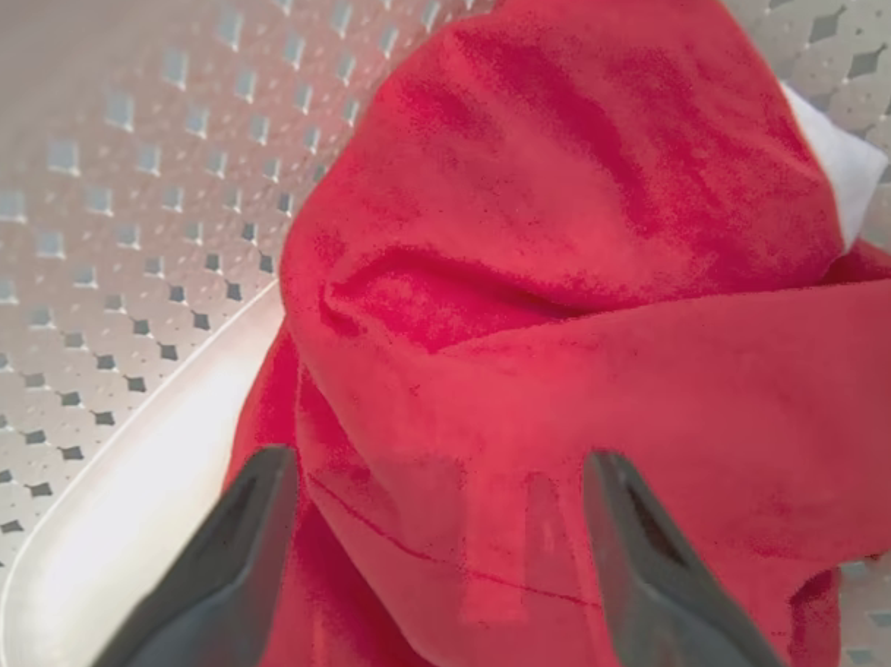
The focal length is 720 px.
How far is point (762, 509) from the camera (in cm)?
17.6
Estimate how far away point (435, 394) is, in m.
0.16
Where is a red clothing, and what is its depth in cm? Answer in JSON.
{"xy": [566, 369], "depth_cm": 15.7}
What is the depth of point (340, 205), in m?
0.17
